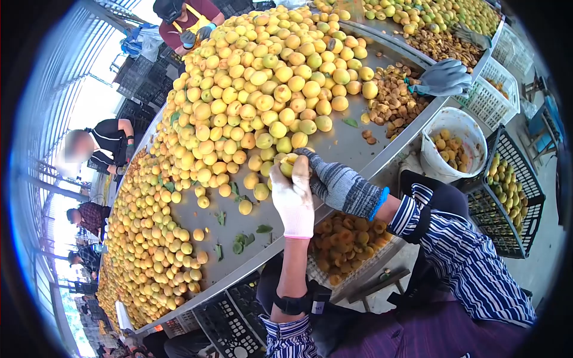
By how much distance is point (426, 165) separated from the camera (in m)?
0.59

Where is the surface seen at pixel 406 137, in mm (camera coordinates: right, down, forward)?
(254, -105, 340)

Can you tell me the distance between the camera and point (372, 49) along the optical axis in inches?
17.85

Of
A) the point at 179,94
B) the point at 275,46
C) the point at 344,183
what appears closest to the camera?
the point at 344,183

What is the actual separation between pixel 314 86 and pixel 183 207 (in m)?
0.63

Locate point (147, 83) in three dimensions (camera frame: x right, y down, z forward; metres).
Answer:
(-1.688, -1.186, 1.397)

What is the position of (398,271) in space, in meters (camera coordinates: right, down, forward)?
(0.456, 0.370, 0.624)

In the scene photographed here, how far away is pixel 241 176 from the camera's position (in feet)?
1.79

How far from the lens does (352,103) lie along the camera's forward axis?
46.2 centimetres

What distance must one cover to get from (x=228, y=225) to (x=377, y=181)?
63.6 cm

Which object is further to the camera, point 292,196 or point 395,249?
point 395,249

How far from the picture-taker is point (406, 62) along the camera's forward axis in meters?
0.40

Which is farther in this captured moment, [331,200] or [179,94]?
[179,94]

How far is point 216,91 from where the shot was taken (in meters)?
0.45

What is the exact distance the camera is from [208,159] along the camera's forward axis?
53.3 cm

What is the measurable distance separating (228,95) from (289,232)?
1.336 feet

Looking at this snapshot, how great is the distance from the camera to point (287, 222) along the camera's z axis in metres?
0.29

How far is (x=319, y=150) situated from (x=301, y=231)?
0.818 ft

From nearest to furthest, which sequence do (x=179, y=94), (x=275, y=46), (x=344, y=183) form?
(x=344, y=183)
(x=275, y=46)
(x=179, y=94)

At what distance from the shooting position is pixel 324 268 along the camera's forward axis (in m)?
0.67

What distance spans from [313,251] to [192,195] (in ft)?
1.71

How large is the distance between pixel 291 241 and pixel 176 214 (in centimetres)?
58.0

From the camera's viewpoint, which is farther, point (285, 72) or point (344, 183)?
point (285, 72)
